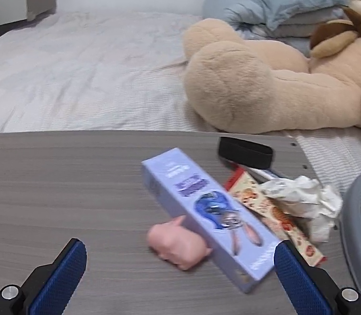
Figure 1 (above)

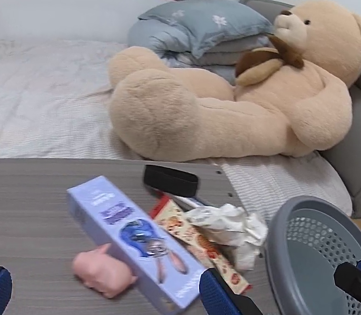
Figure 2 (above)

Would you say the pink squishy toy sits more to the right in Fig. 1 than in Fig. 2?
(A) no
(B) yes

B

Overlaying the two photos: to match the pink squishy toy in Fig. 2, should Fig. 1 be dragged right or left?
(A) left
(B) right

A

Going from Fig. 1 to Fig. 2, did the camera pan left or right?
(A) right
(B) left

A

